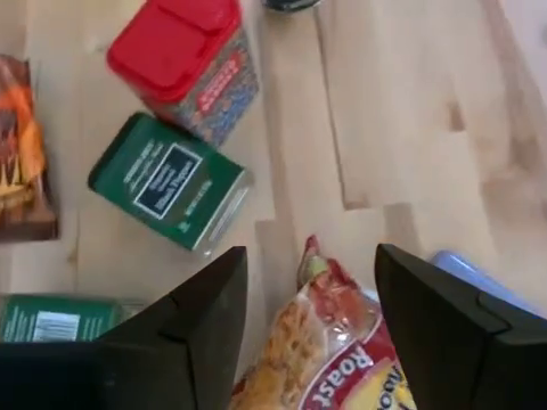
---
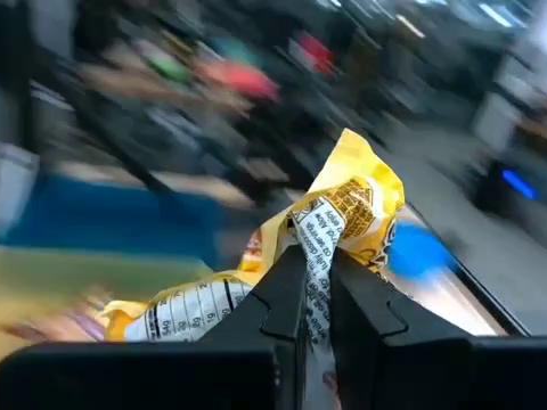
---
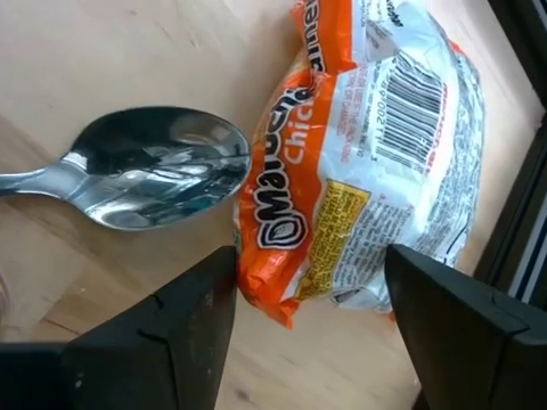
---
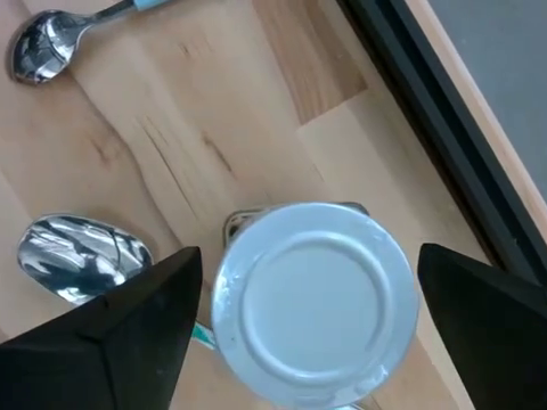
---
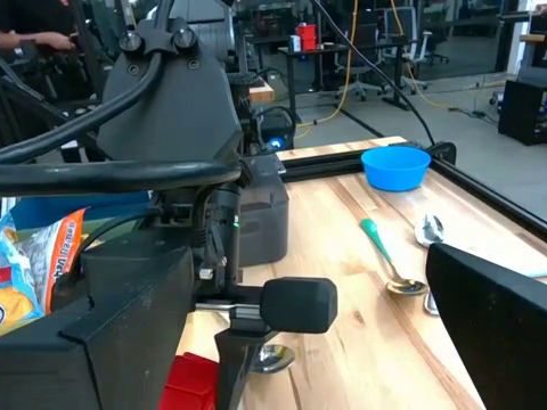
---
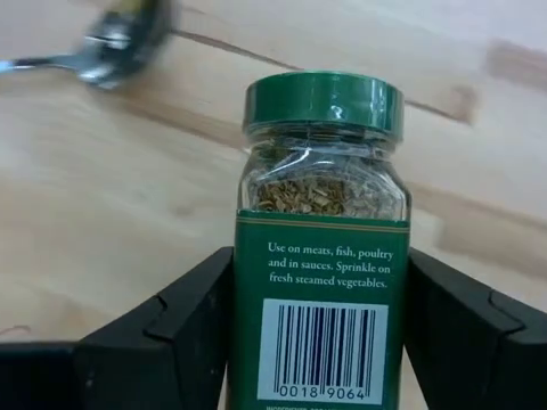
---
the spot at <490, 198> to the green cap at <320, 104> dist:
4 in.
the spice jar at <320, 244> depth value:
3 in.
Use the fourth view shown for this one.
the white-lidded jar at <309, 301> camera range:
3 in.
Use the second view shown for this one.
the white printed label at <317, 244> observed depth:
4 in.
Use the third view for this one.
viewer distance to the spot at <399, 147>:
4 in.
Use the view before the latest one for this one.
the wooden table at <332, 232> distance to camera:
21 in.
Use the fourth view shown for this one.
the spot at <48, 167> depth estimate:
7 in.
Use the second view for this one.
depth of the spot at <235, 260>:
23 in.
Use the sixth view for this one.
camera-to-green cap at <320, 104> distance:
3 in.
